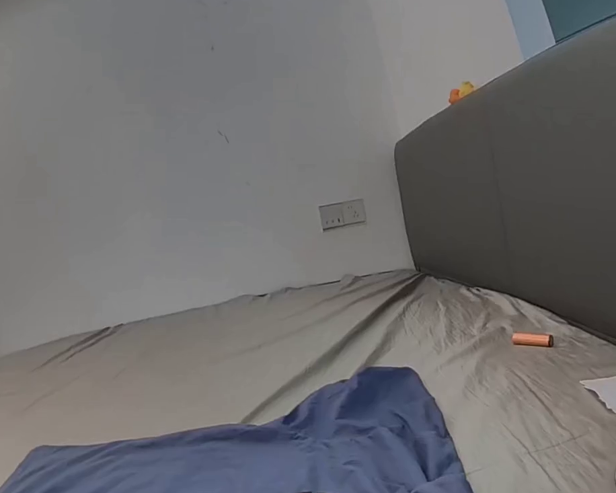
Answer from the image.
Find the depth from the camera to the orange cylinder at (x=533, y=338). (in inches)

About 22.2 inches.

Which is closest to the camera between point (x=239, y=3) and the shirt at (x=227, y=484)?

The shirt at (x=227, y=484).

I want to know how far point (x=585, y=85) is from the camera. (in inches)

About 17.9 inches.

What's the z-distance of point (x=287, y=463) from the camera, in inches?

About 14.5 inches.

